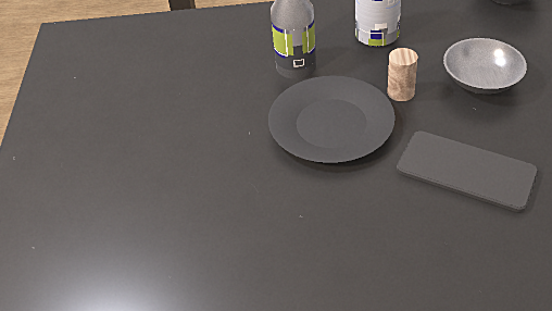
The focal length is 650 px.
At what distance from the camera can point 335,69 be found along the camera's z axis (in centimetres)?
90.2

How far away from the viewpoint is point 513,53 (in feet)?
2.804

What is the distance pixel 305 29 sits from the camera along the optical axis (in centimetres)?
84.1

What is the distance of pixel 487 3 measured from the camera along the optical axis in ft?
3.228

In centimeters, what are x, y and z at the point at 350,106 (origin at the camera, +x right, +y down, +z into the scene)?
(9.7, -6.4, 84.2)

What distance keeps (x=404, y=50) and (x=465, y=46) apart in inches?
4.38

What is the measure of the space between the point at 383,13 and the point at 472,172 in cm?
26.8

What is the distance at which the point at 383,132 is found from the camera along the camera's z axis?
791 mm

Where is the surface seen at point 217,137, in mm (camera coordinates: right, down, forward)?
(-73, -23, 827)

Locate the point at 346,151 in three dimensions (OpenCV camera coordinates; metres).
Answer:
(0.084, -0.004, 0.776)

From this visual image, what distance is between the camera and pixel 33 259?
28.41 inches

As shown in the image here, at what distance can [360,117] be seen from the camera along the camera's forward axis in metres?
0.825

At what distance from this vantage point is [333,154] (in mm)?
773

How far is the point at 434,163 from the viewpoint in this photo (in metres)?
0.755
